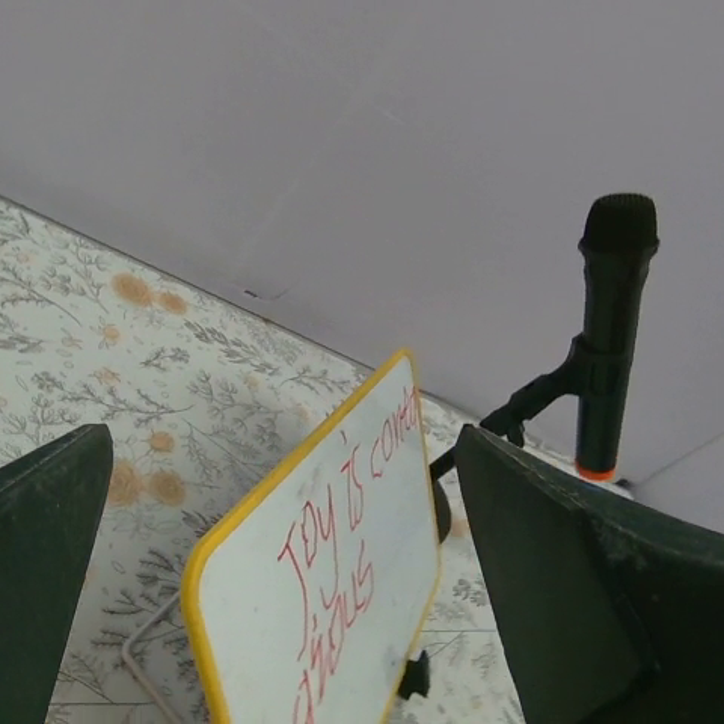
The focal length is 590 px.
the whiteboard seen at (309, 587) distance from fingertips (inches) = 7.0
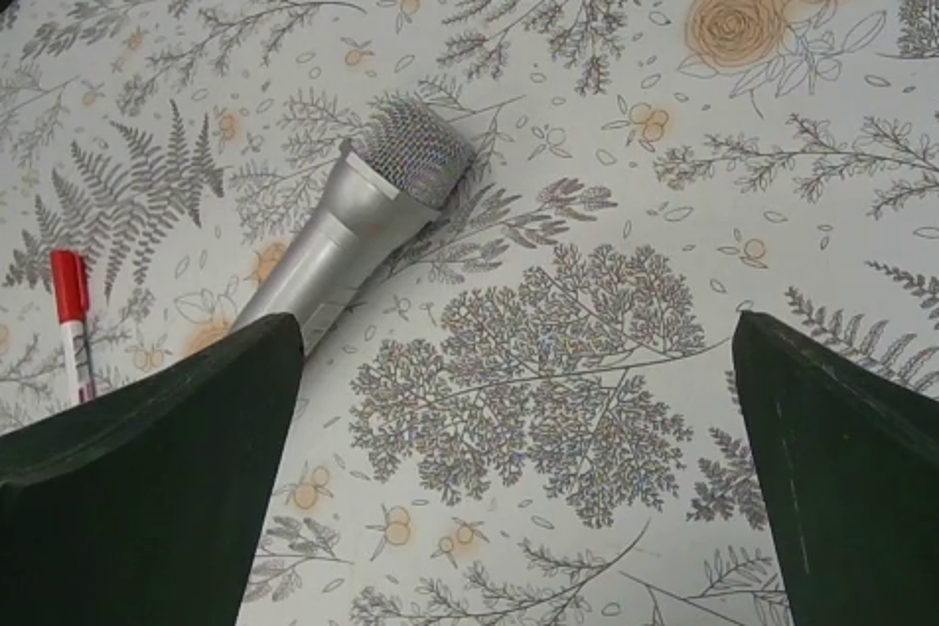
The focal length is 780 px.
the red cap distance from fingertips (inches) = 13.8
